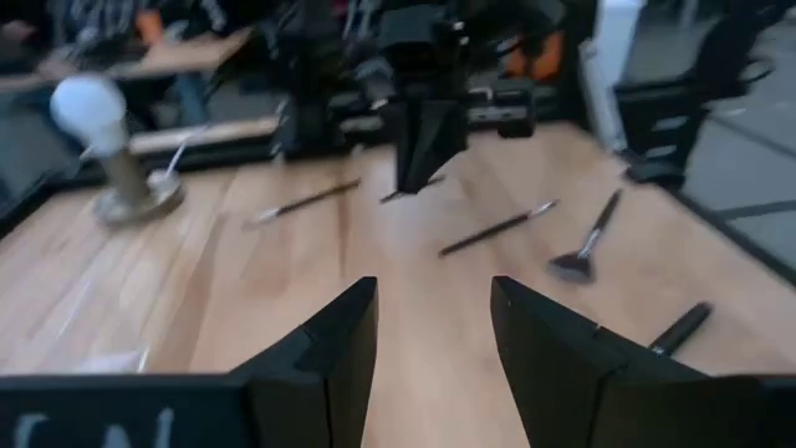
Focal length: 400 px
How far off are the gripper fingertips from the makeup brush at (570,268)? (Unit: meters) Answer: around 0.256 meters
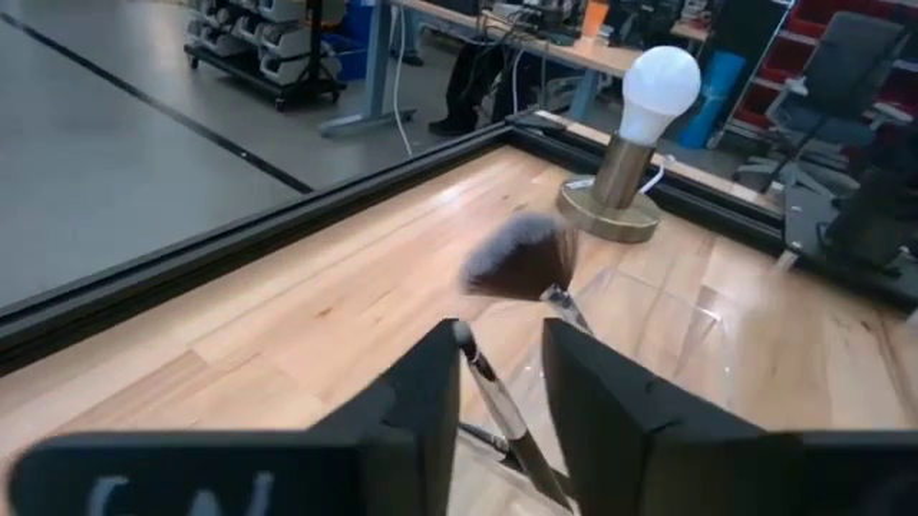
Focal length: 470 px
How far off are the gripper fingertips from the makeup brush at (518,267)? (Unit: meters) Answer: around 0.040 meters
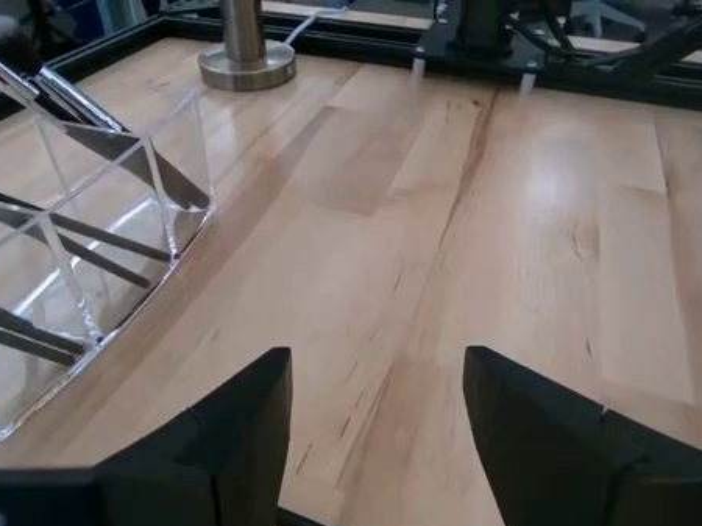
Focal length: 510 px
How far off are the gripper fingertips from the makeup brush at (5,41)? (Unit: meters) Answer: around 0.225 meters
